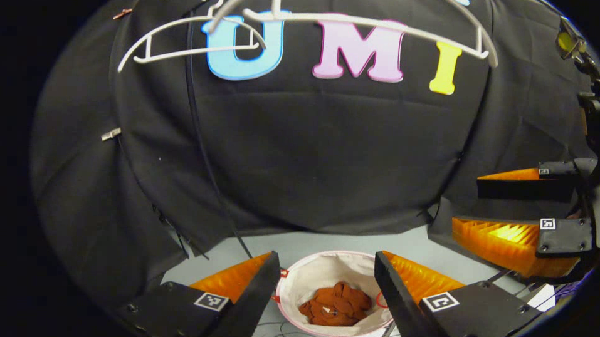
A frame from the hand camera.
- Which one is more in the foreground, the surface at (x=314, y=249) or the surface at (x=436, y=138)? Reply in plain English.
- Measured from the camera, the closer of the surface at (x=314, y=249) and the surface at (x=436, y=138) is the surface at (x=436, y=138).
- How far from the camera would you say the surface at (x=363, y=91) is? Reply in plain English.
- From the viewpoint of this photo, the surface at (x=363, y=91) is 66.4 cm away.
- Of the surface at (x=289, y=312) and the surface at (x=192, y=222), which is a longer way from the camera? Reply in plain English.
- Seen from the camera, of the surface at (x=289, y=312) and the surface at (x=192, y=222) the further one is the surface at (x=192, y=222).
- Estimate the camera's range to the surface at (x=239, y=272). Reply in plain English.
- The estimated depth of the surface at (x=239, y=272) from the camera is 12.5 cm.
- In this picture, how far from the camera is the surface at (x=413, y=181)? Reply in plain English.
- The estimated depth of the surface at (x=413, y=181) from the camera is 91.4 cm.
